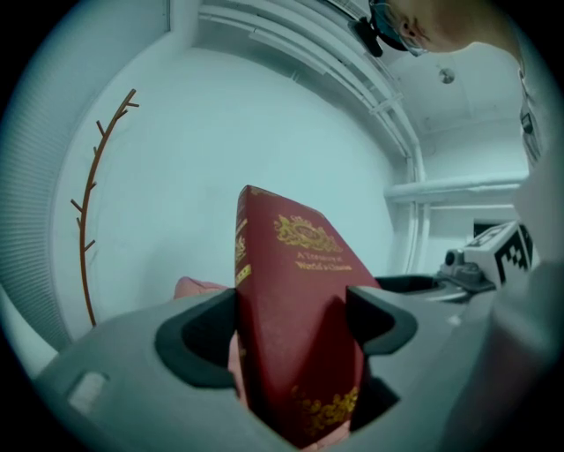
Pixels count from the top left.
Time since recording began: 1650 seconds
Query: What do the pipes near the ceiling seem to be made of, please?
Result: Painted metal or plastic
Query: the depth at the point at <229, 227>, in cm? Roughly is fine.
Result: 76 centimetres
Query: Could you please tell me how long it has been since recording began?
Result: 1650 seconds
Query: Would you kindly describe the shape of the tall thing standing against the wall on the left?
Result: It is a long, thin pole with short pegs sticking out like branches.
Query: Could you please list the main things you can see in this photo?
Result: A book, gripper, coat stand, person and pipes
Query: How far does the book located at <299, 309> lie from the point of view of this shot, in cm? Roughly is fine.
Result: 8 centimetres
